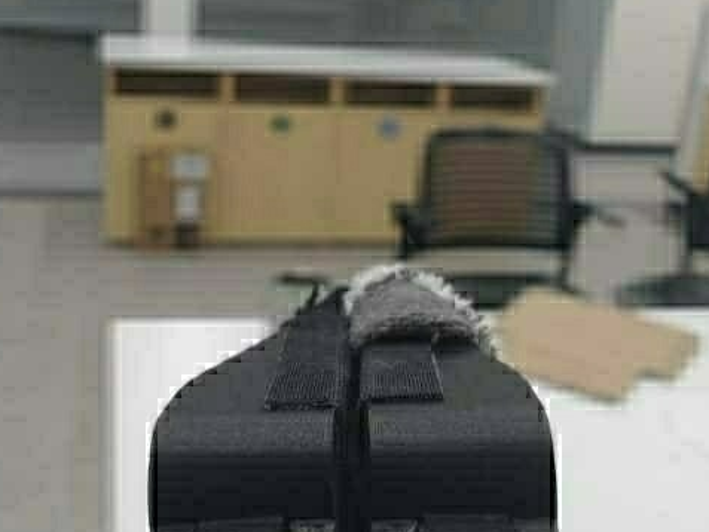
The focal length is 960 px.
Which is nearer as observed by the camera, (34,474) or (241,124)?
(34,474)

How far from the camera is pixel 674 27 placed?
16.784ft

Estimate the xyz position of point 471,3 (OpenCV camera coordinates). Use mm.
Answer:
(632, -1425, 5111)

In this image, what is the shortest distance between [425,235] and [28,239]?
8.311ft

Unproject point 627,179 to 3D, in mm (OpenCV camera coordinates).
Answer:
(1553, -496, 5356)

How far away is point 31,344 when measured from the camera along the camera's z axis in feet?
10.43

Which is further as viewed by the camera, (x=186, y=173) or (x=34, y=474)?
(x=186, y=173)

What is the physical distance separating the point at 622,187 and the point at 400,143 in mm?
1718

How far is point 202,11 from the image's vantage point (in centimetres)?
501.1

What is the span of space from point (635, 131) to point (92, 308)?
10.526ft

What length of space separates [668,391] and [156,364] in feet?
2.02

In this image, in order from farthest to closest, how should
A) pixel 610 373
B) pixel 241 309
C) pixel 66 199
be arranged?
pixel 66 199
pixel 241 309
pixel 610 373

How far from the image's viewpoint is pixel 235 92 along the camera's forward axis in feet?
13.66

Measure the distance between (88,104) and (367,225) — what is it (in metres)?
1.72

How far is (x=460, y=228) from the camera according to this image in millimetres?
2268

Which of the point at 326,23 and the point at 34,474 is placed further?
the point at 326,23

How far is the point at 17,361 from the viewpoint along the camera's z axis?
119.61 inches

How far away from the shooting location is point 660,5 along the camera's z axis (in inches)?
199.58

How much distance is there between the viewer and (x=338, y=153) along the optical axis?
4.25 meters

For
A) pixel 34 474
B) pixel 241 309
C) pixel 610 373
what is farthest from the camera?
pixel 241 309

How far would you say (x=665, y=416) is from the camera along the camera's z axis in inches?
42.59

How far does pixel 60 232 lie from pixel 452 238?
2.59m

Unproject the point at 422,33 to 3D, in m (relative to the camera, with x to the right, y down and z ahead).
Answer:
(0.369, -1.274, 5.169)
